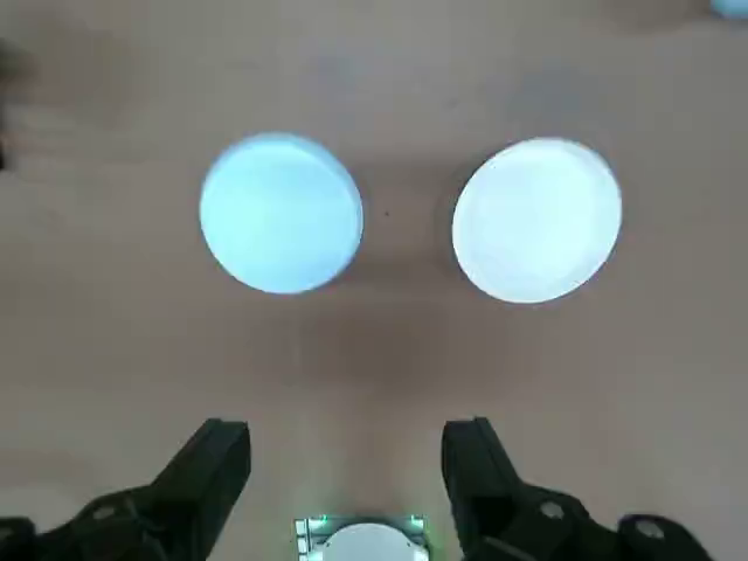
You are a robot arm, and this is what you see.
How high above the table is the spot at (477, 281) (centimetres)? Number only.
2.2
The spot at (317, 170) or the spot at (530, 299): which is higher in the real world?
spot at (317, 170)
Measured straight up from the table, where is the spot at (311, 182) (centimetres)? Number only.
4.8
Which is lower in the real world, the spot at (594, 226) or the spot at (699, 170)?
spot at (699, 170)
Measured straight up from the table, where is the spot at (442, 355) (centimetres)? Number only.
0.0
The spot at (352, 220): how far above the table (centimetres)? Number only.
3.1
